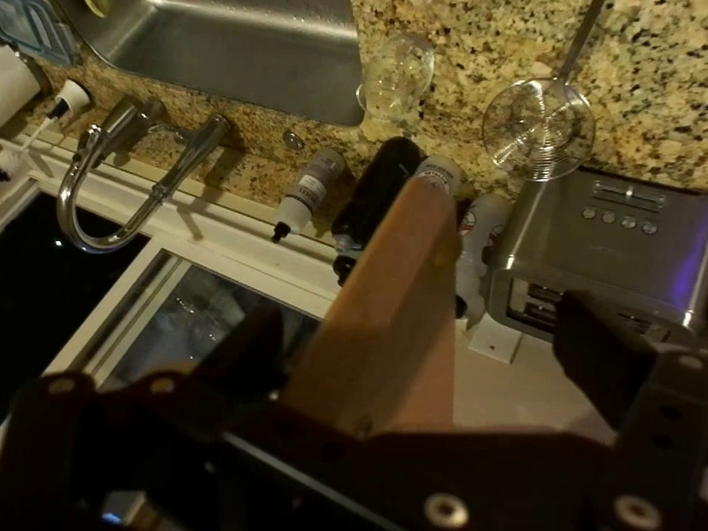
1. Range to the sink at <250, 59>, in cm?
approx. 115.1 cm
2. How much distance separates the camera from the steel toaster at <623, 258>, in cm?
approx. 69.3 cm
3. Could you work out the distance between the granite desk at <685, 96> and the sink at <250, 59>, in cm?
approx. 82.3 cm
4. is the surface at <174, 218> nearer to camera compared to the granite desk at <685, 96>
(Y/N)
N
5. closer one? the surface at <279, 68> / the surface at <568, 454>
the surface at <568, 454>
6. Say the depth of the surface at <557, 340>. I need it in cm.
approx. 16.7 cm
